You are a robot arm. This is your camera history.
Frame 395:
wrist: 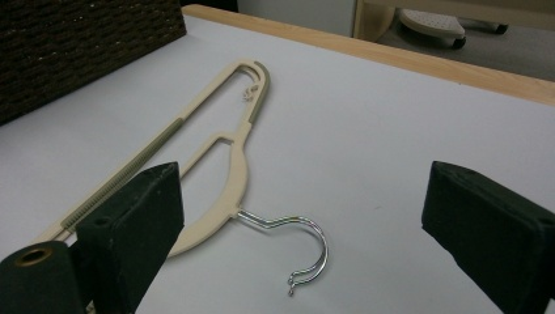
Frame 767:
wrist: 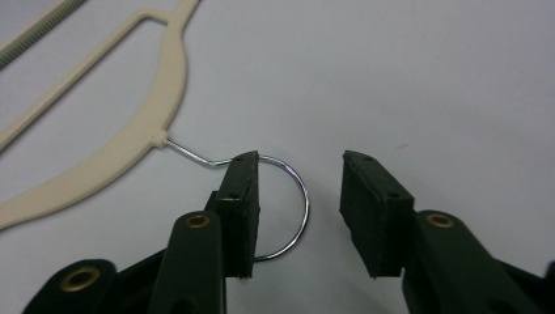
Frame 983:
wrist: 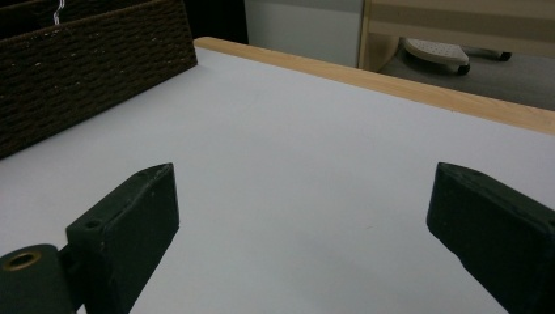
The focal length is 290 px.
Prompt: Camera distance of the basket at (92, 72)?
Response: ~39.9 centimeters

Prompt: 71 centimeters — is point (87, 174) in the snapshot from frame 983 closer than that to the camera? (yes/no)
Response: yes

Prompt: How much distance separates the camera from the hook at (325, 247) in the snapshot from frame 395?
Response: ~20.8 centimeters

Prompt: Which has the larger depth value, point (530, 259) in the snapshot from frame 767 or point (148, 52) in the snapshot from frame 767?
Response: point (148, 52) in the snapshot from frame 767

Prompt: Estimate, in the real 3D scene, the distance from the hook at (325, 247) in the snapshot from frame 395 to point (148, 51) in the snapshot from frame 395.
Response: ~41.1 centimeters

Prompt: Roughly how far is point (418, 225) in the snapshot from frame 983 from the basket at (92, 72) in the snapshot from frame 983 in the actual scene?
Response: ~44.9 centimeters

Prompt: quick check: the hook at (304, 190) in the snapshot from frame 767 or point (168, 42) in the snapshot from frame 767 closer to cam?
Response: the hook at (304, 190) in the snapshot from frame 767

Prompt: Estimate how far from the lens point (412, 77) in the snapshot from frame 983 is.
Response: ~163.3 centimeters

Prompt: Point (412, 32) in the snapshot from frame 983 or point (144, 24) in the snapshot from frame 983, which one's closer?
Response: point (144, 24) in the snapshot from frame 983

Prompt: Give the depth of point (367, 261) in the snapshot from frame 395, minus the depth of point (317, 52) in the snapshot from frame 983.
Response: -139.2 centimeters

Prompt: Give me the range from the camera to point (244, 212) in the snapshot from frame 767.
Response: ~7.1 centimeters

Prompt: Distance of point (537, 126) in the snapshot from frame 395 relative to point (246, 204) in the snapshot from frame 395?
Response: ~29.6 centimeters

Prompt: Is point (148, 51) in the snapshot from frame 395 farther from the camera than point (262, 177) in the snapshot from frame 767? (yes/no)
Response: yes

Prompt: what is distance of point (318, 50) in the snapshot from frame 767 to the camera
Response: ~16.5 centimeters

